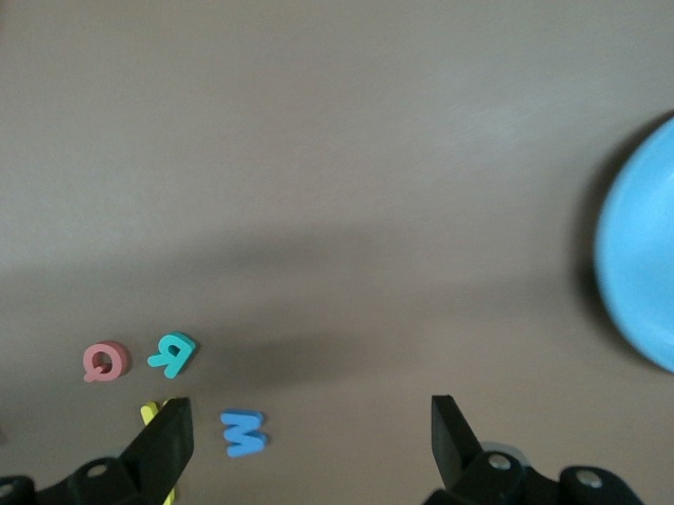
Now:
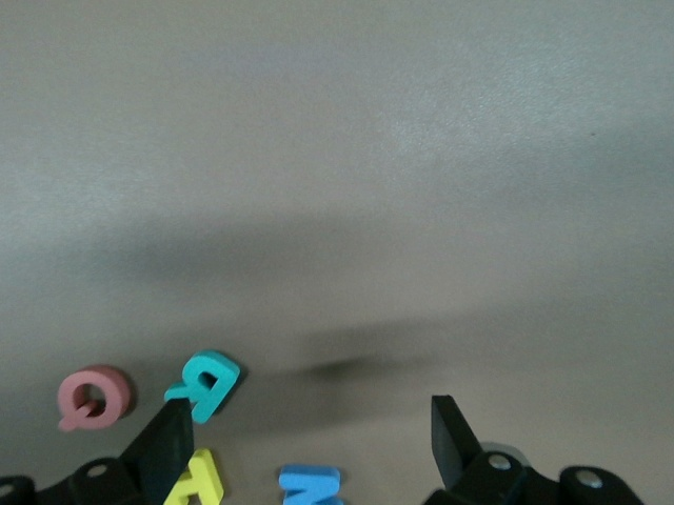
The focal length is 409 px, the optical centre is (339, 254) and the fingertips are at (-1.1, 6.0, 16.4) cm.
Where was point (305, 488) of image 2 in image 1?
[238, 423]
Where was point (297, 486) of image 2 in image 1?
[233, 422]
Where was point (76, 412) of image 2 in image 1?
[94, 370]
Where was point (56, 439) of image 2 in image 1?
[82, 387]
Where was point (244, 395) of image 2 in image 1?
[200, 360]
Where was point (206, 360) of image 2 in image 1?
[173, 337]
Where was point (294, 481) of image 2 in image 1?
[231, 418]
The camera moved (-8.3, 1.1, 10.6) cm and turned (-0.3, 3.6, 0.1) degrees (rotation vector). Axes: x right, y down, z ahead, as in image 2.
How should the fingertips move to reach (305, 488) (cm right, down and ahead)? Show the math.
In image 1: (238, 423)
Lens distortion: small
Corrected for the turn = (238, 423) rotated by (0.3, -3.6, -0.1) degrees = (211, 424)
Parallax in x = 211 - 305 = -94 px
Pixels from centre = 211 - 339 = -128 px
Depth = (focal length × move right - pixels from centre × move ahead) / parallax = (409 × (-8.3) - (-128) × 10.6) / (-94) = (-3394.7 - (-1356.8)) / (-94) = -2037.9 / (-94) = 21.7 cm
Right of the camera = (x - centre x) × depth / focal length = (305 - 339) × 21.7 / 409 = -1.8 cm
Down from the camera = (y - centre y) × depth / focal length = (488 - 254) × 21.7 / 409 = 12.4 cm
Offset = (right, down, depth) - fingertips = (-1.8, 12.4, 21.7) - (-1.1, 6.0, 16.4) = (-0.7, 6.4, 5.3) cm
Would closing now pinch that exact spot? no
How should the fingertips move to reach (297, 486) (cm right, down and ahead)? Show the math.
In image 1: (233, 422)
Lens distortion: small
Corrected for the turn = (233, 422) rotated by (0.3, -3.6, -0.1) degrees = (206, 423)
Parallax in x = 206 - 297 = -91 px
Pixels from centre = 206 - 339 = -133 px
Depth = (focal length × move right - pixels from centre × move ahead) / parallax = (409 × (-8.3) - (-133) × 10.6) / (-91) = (-3394.7 - (-1409.8)) / (-91) = -1984.9 / (-91) = 21.8 cm
Right of the camera = (x - centre x) × depth / focal length = (297 - 339) × 21.8 / 409 = -2.2 cm
Down from the camera = (y - centre y) × depth / focal length = (486 - 254) × 21.8 / 409 = 12.4 cm
Offset = (right, down, depth) - fingertips = (-2.2, 12.4, 21.8) - (-1.1, 6.0, 16.4) = (-1.1, 6.4, 5.4) cm
Would closing now pinch that exact spot? no
